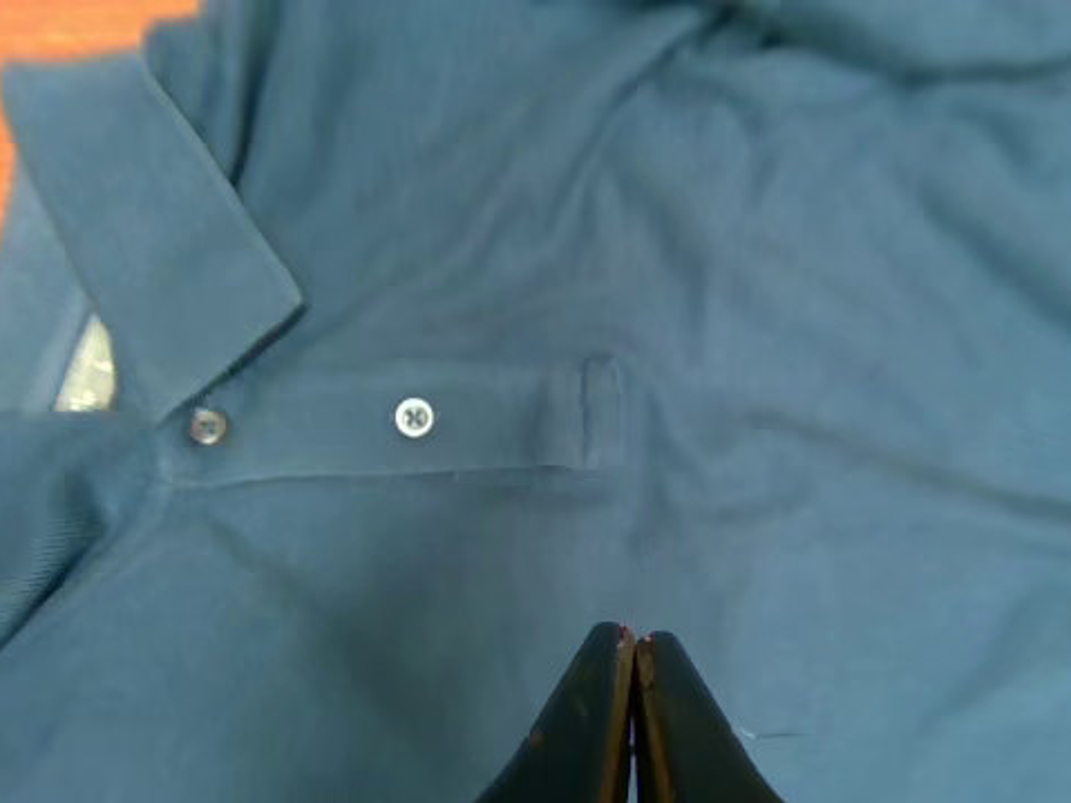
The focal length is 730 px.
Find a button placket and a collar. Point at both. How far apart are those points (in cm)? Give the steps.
Button placket: at (416, 419), depth: about 23.5 cm
Collar: at (157, 204), depth: about 23.2 cm
Difference in the image plane: about 10.9 cm
Depth difference = 23.5 - 23.2 = 0.3 cm
Total distance = sqrt(difference in the image plane^2 + depth difference^2) = sqrt(10.9^2 + 0.3^2) = 10.9 cm
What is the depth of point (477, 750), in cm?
22.6
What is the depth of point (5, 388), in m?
0.22
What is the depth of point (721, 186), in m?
0.26
